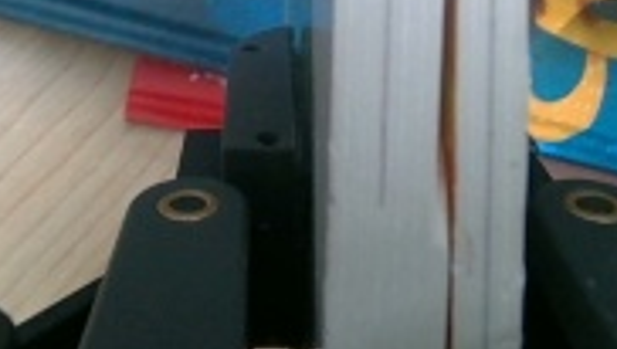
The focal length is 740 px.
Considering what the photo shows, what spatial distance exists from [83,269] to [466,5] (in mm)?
181

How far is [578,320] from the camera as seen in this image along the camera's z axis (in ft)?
0.220

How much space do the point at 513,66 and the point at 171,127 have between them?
6.37 inches

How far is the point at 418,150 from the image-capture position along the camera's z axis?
0.065 metres

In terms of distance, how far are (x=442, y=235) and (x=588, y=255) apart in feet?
0.049

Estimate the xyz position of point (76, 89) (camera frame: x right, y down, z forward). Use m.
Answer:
(-0.070, -0.025, 0.216)

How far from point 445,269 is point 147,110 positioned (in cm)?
16.0

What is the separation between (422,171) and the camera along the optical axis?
0.213 ft

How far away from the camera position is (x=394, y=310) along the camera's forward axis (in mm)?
67

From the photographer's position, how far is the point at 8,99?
8.29 inches

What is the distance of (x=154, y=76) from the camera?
0.697ft

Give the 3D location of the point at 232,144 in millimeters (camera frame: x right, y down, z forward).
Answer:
(-9, -4, 85)

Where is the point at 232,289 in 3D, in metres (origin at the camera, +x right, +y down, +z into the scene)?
(-0.007, 0.010, 0.065)

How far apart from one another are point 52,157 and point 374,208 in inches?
6.73

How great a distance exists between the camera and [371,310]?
6.7cm

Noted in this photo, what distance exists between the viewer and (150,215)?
7.5 centimetres

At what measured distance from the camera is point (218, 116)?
217 millimetres
